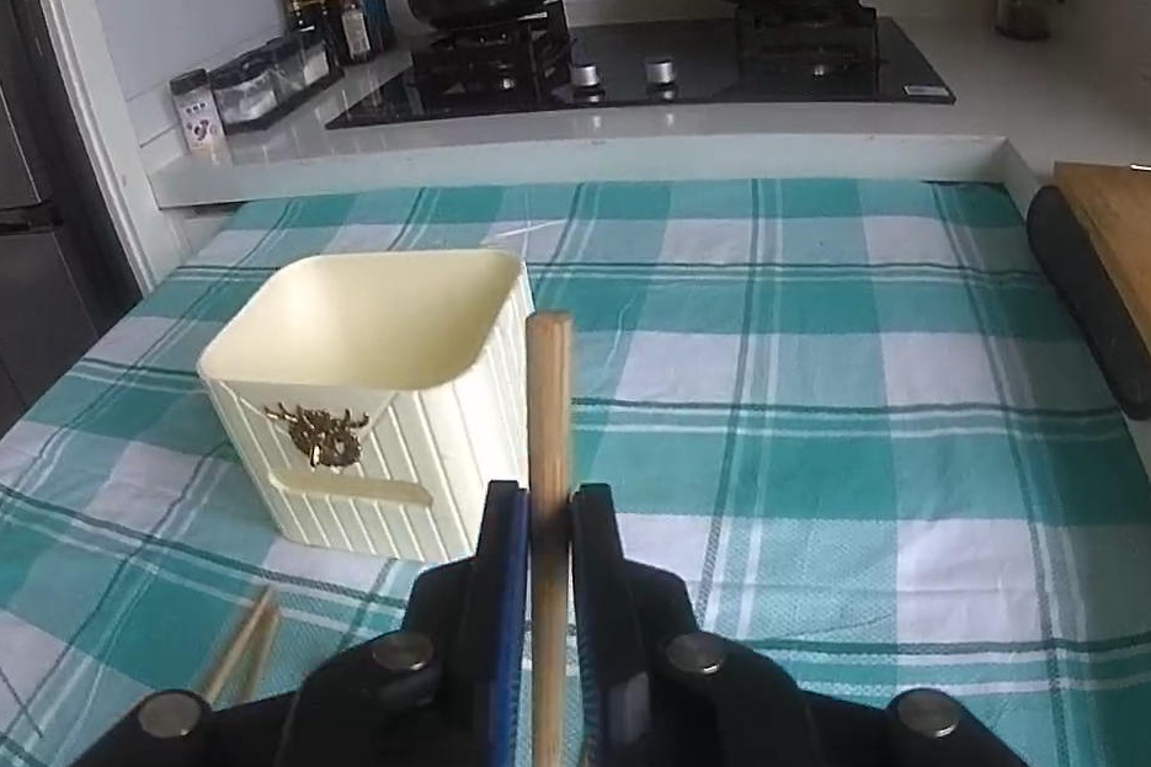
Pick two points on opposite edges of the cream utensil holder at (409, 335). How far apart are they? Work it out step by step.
True size ≈ 17.6 cm
Edge pixels: (356, 551), (367, 254)
Size in pixels = sqrt((367 - 356)^2 + (551 - 254)^2) = 297 px
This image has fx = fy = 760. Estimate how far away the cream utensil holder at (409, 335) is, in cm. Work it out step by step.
Depth = focal length * true size / size in pixels = 760 * 17.6 / 297 = 45.0 cm
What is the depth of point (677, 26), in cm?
112.0
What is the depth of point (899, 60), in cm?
84.0
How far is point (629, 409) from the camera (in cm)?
48.4
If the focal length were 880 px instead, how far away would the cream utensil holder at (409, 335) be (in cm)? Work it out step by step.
Depth = focal length * true size / size in pixels = 880 * 17.6 / 297 = 52.1 cm
